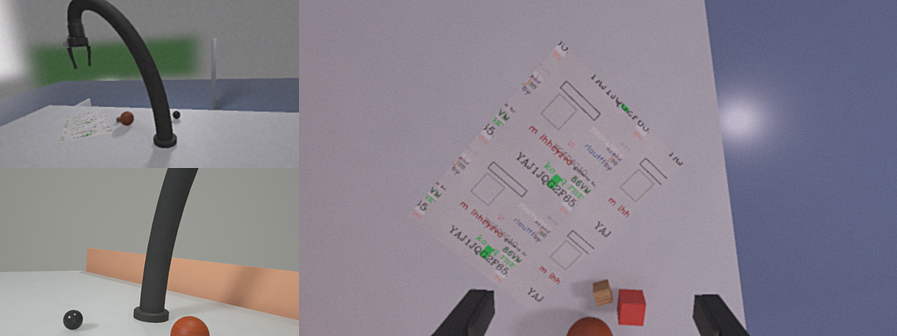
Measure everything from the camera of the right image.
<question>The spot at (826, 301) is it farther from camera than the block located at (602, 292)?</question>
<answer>Yep</answer>
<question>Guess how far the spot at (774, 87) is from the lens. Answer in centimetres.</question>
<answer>109.2 cm</answer>
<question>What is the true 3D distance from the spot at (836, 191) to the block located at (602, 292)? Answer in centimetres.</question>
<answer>120.4 cm</answer>
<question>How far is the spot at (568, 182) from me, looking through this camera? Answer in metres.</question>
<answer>0.394 m</answer>
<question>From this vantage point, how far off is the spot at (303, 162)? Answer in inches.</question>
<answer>15.0 in</answer>
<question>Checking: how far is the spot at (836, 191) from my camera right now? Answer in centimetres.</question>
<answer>118.5 cm</answer>
